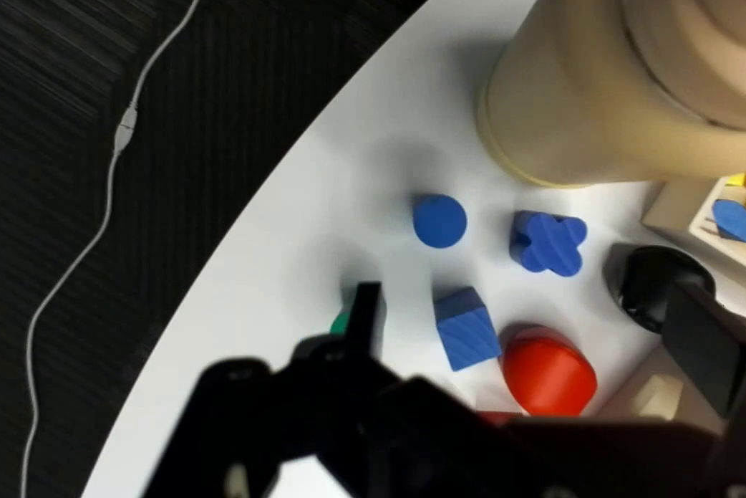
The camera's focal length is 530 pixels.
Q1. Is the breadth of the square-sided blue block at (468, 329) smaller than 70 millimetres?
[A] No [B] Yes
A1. [B] Yes

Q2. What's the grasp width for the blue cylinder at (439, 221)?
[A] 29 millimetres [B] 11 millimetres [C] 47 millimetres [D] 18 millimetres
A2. [A] 29 millimetres

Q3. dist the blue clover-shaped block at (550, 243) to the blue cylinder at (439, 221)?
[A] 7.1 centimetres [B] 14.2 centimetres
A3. [A] 7.1 centimetres

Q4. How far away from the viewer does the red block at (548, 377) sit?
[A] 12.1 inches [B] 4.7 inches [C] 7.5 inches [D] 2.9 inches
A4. [A] 12.1 inches

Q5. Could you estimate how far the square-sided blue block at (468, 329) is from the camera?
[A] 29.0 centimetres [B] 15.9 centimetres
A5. [A] 29.0 centimetres

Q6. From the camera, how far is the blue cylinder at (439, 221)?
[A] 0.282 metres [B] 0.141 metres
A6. [A] 0.282 metres

